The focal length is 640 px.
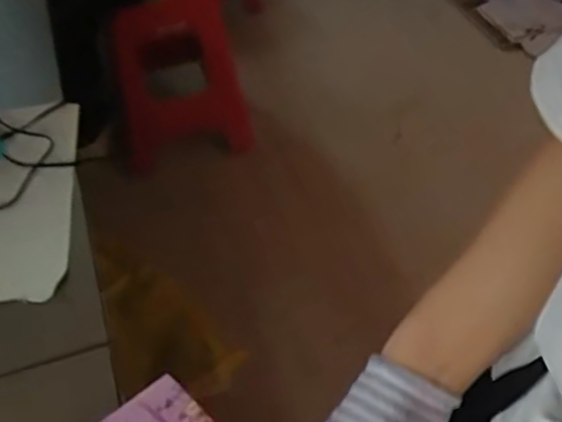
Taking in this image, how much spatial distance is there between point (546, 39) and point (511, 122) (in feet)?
1.119

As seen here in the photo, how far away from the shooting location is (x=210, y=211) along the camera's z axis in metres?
2.066

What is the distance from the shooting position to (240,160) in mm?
2080

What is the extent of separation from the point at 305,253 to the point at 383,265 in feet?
0.962

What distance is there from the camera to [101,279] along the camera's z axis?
5.465 ft

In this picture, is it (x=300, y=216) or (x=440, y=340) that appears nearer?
(x=440, y=340)

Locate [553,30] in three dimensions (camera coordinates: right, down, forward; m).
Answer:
(0.994, -0.659, 2.379)

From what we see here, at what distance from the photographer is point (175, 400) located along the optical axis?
20.04 inches

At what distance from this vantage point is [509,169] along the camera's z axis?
233.2 centimetres

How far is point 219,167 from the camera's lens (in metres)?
2.070

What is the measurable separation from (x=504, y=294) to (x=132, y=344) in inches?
53.34

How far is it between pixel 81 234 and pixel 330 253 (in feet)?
5.158

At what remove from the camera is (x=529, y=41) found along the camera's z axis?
234.6 centimetres

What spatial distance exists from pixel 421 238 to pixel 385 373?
2.022m

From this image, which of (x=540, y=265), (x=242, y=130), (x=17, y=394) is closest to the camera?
(x=540, y=265)

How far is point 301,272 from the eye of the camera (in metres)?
2.228

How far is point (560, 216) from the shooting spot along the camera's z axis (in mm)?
373

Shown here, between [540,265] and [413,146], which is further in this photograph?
[413,146]

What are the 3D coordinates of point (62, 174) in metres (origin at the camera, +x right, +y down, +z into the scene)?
(-0.269, -0.045, 0.774)

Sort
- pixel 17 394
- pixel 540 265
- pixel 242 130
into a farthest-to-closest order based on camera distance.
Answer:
1. pixel 242 130
2. pixel 17 394
3. pixel 540 265

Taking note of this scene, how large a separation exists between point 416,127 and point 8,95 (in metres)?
1.414

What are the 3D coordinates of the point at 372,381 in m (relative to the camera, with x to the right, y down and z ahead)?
(0.053, 0.100, 0.376)
